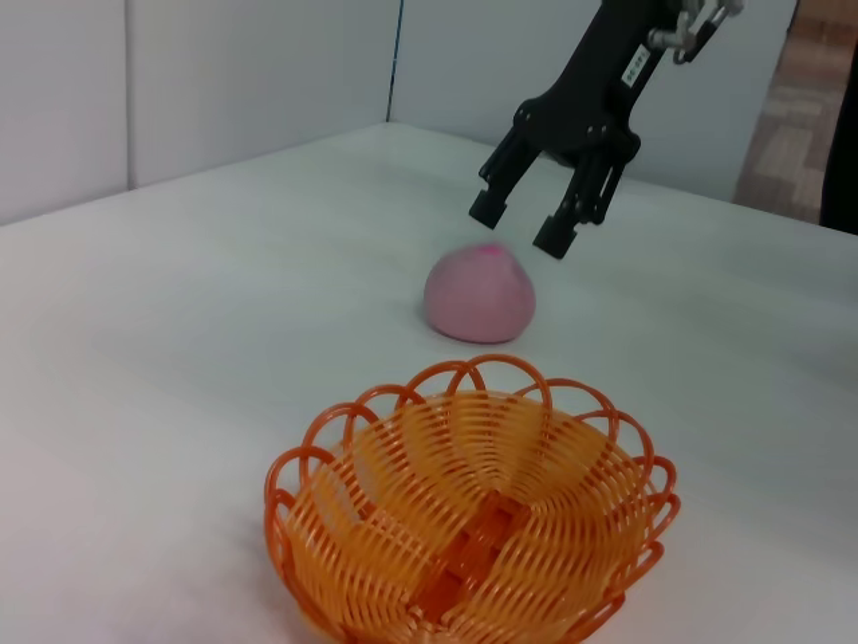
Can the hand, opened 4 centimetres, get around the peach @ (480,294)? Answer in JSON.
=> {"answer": false}
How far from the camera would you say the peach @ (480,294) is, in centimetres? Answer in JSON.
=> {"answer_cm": 42.8}
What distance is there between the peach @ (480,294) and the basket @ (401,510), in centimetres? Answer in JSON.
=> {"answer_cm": 16.2}
